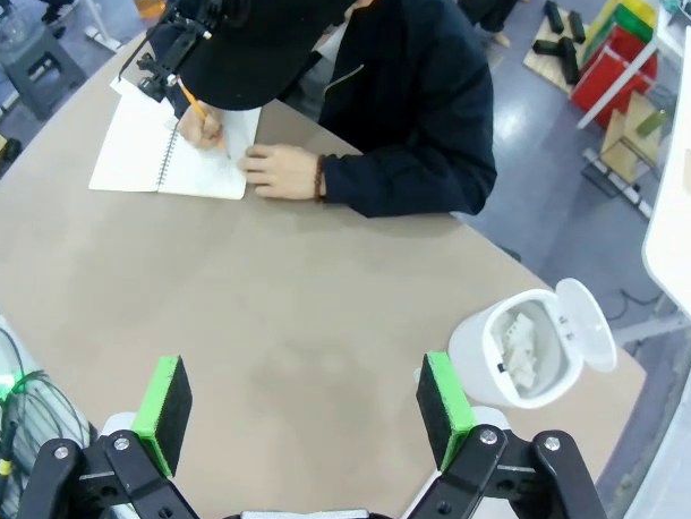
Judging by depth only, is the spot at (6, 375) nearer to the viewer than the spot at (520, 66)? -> yes
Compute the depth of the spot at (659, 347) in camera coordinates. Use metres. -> roughly 1.51 metres
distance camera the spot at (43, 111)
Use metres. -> roughly 1.56 metres
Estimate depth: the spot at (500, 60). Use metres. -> roughly 1.89 metres
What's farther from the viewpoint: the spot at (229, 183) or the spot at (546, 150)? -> the spot at (546, 150)
